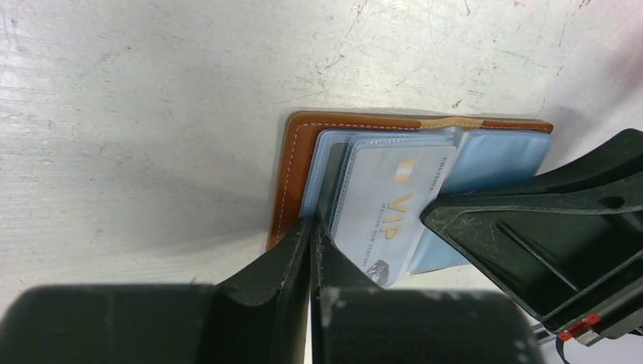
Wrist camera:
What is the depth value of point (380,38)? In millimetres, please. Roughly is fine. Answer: 120 millimetres
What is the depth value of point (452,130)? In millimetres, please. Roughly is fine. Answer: 156 millimetres
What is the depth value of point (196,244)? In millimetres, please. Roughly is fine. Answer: 138 millimetres
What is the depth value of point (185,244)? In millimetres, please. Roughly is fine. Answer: 135 millimetres
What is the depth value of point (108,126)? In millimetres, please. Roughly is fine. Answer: 99 millimetres
